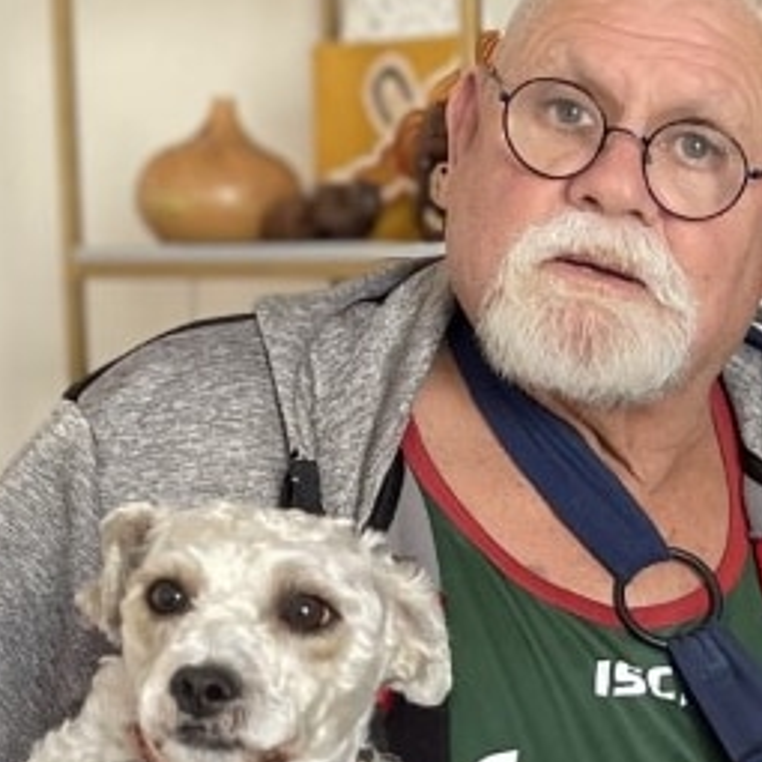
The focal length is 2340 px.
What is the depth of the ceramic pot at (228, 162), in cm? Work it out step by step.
Edge pixels: (161, 242), (268, 147)
True size ~ 16.4 cm
Size in the image = sqrt((268 - 161)**2 + (242 - 147)**2) = 143 px
Distance = focal length * true size / size in the image = 2340 * 16.4 / 143 = 268.4 cm
